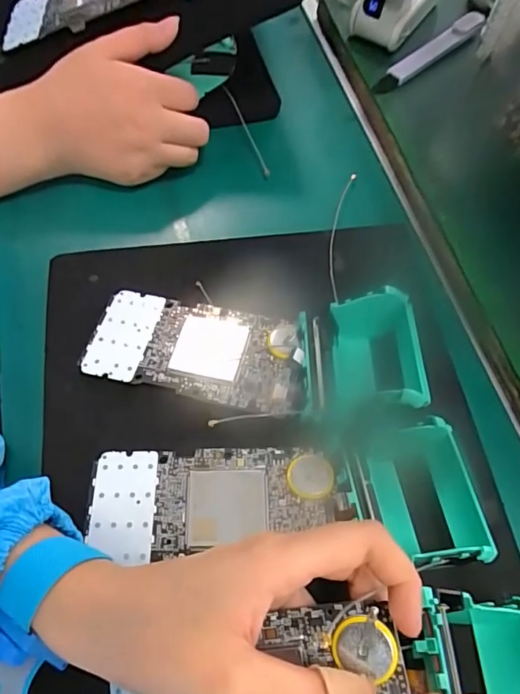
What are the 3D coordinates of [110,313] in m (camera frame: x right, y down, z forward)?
(-0.096, -0.019, 0.297)

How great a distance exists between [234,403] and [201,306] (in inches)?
2.89

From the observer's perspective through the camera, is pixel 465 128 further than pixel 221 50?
Yes

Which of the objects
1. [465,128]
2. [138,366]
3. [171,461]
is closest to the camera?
[171,461]

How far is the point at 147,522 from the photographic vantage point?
0.23 meters

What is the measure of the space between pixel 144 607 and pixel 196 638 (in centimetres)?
2.2

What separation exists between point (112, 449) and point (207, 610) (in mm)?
122

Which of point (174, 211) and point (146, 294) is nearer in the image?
point (146, 294)

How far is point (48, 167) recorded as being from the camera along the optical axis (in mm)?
359

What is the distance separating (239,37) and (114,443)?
1.022 feet

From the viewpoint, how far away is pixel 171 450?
0.25 meters

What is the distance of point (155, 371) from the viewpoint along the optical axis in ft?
0.89

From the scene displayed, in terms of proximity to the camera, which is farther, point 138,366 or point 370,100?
point 370,100

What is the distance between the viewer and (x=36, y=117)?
34.3cm

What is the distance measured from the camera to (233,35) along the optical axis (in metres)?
0.38

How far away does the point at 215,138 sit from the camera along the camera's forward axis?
0.43 meters

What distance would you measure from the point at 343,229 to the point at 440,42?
0.22m

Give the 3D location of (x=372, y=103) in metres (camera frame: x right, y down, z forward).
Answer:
(0.088, -0.191, 0.423)

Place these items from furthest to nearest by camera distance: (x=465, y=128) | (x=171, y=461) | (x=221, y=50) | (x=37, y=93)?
(x=465, y=128), (x=221, y=50), (x=37, y=93), (x=171, y=461)

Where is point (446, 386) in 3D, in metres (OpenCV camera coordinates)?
(0.127, 0.031, 0.337)

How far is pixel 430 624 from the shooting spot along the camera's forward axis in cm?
18.4

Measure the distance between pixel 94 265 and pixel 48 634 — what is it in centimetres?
23.7

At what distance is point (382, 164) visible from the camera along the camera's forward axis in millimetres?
399
